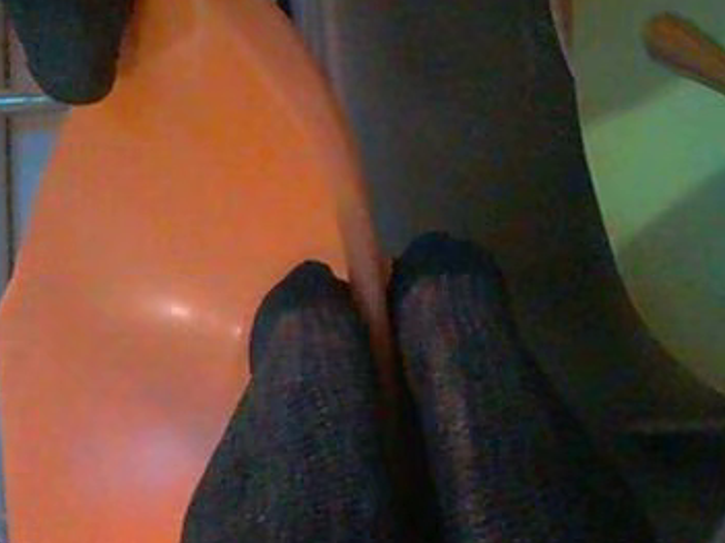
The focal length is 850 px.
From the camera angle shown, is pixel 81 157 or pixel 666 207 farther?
pixel 666 207

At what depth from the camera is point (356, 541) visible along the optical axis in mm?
62

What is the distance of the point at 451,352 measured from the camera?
7.6 centimetres

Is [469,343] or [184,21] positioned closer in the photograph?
[469,343]

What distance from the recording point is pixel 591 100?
369mm

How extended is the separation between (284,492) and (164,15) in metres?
0.11

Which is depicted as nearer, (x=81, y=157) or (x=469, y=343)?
(x=469, y=343)

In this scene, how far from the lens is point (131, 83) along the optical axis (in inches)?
6.67

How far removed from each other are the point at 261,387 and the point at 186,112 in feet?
0.32

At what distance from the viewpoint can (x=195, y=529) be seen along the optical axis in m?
0.07

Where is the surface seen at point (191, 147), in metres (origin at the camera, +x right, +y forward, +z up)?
(-0.035, 0.165, 0.025)

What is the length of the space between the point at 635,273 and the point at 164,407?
247mm

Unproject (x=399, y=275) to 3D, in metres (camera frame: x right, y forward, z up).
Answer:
(0.004, 0.090, -0.001)

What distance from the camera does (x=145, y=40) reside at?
15.8 centimetres

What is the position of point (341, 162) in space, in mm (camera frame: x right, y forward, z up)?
(-3, 100, 13)

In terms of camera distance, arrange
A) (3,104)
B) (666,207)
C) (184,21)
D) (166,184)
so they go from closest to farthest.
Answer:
1. (184,21)
2. (166,184)
3. (666,207)
4. (3,104)

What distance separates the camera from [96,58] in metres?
0.16

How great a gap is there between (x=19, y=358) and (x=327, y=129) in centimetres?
16.9

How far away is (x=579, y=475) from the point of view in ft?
0.22

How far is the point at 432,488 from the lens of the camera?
0.07 metres

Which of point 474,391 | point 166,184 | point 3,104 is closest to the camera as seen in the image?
point 474,391

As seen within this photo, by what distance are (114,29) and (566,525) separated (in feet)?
0.44
